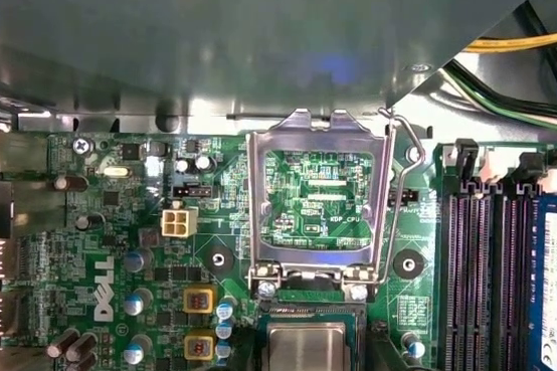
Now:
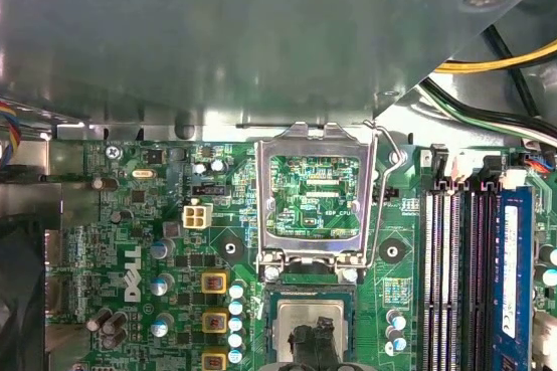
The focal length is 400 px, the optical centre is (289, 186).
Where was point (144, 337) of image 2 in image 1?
[116, 363]
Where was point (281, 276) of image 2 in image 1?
[277, 293]
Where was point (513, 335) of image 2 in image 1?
[556, 369]
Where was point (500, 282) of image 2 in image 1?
[537, 302]
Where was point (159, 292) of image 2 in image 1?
[134, 310]
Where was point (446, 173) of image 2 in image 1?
[475, 173]
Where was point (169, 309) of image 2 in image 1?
[146, 330]
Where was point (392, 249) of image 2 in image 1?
[408, 262]
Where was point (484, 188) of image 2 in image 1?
[520, 191]
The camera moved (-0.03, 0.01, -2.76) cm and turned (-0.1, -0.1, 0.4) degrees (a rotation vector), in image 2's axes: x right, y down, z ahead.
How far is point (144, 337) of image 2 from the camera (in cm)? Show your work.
Same point in image 1: (116, 363)
Lens distortion: small
Corrected for the turn = (116, 363) rotated by (0.1, 0.1, -0.4) degrees = (118, 363)
Parallax in x = 118 − 144 = -26 px
Pixels from centre = 118 − 289 = -171 px
Depth = (focal length × move right − pixels from centre × move ahead) / parallax = (400 × (-0.03) − (-171) × (-2.76)) / (-26) = (-12 − 471.96) / (-26) = -483.96 / (-26) = 18.6 cm
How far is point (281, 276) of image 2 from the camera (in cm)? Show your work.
Same point in image 1: (277, 293)
Lens distortion: small
Corrected for the turn = (277, 293) rotated by (0.1, 0.1, -0.4) degrees = (278, 292)
Parallax in y = 292 − 276 = 16 px
Pixels from centre = 292 − 186 = 106 px
Depth = (focal length × move down − pixels from centre × move ahead) / parallax = (400 × 0.01 − 106 × (-2.76)) / 16 = (4 − (-292.56)) / 16 = 296.56 / 16 = 18.5 cm
